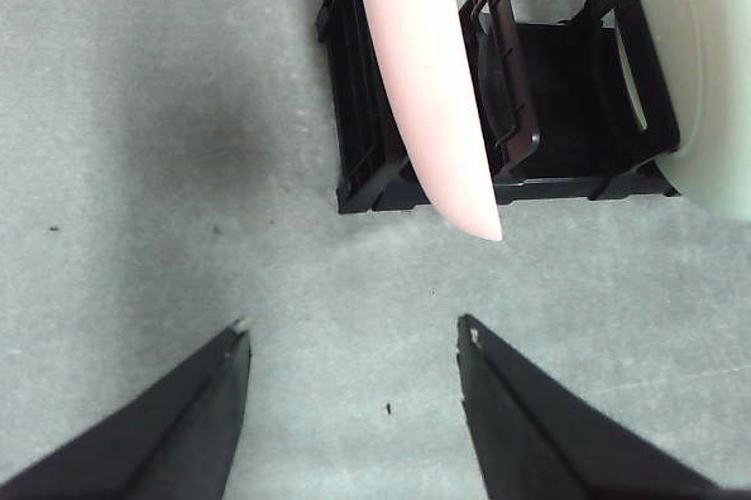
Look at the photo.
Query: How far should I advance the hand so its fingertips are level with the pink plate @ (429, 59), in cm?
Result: about 7.2 cm
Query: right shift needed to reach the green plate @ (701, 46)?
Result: yes
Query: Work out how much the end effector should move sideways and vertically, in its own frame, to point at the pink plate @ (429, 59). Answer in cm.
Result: right: 2.1 cm; up: 4.9 cm
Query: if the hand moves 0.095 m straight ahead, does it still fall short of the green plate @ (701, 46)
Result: yes
